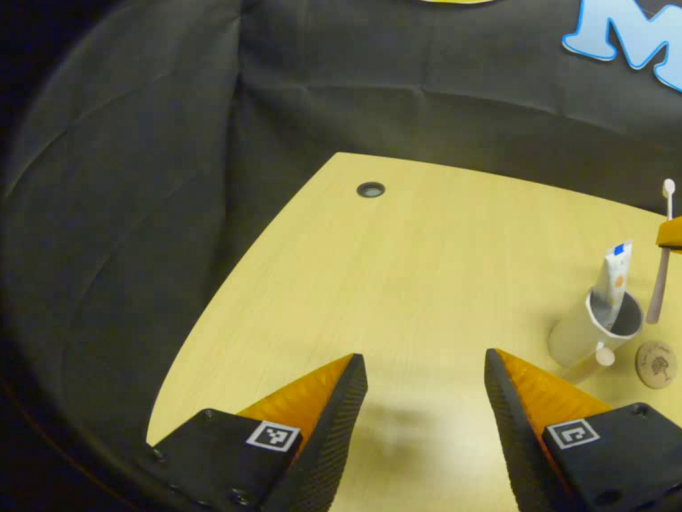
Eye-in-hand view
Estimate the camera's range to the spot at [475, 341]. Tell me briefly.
Along the camera's viewing axis, the spot at [475, 341] is 30.4 cm out.

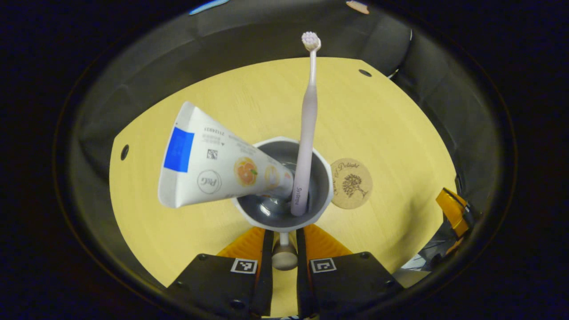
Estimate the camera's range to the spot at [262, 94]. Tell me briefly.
Along the camera's viewing axis, the spot at [262, 94] is 25.9 cm out.

